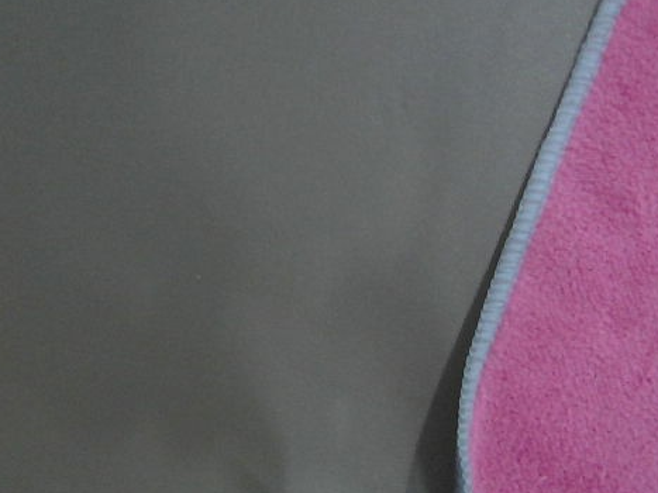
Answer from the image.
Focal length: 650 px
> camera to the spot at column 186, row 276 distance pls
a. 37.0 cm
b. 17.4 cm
b
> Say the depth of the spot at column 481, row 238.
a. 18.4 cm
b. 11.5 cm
a
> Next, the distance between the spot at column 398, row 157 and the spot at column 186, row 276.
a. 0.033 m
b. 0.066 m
b
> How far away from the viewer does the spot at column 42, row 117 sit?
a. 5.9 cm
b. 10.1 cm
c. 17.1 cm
c
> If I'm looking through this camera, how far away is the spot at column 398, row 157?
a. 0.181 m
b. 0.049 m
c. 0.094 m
a
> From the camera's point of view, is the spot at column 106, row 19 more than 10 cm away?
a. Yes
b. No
a
